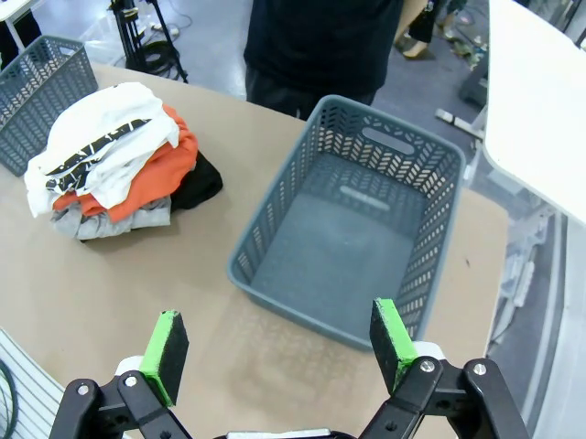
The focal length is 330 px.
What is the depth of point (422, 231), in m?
0.48
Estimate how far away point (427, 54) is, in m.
2.08
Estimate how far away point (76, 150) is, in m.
0.33
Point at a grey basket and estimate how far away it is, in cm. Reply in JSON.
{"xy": [349, 229], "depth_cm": 50.2}
